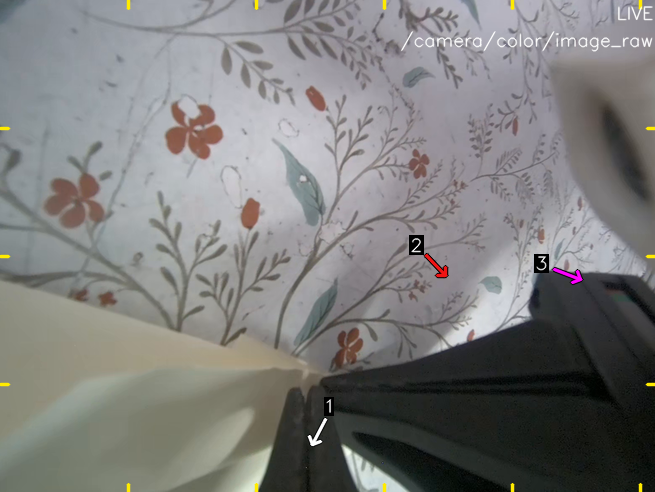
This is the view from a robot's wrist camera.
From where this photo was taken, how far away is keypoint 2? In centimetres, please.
About 16.0 centimeters.
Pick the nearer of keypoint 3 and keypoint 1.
Keypoint 1.
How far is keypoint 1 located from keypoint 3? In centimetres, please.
About 10.2 centimeters.
